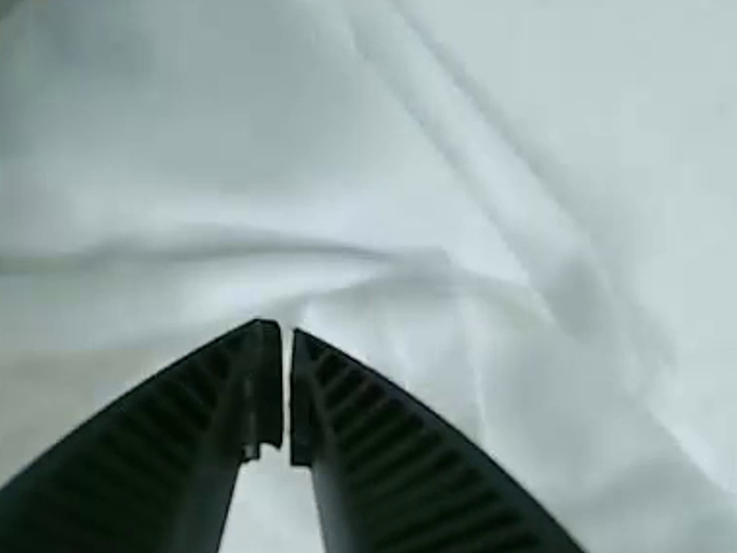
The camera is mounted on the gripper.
I'm wondering how far the spot at pixel (246, 205) is from the spot at pixel (175, 260). Give it in inches.
About 0.8 inches.
depth from camera for the spot at pixel (211, 140)
Give it in inches.
About 6.6 inches.
How much further away from here is the spot at pixel (246, 205) than the spot at pixel (262, 347) in inches?
About 1.9 inches.
What depth would a depth sensor at the camera report for the spot at pixel (500, 258) in inches?
About 7.2 inches.
Depth of the spot at pixel (175, 260) from the viewer in inches?
About 5.8 inches.
What's the depth of the spot at pixel (368, 232) in this frame in inches?
About 6.8 inches.
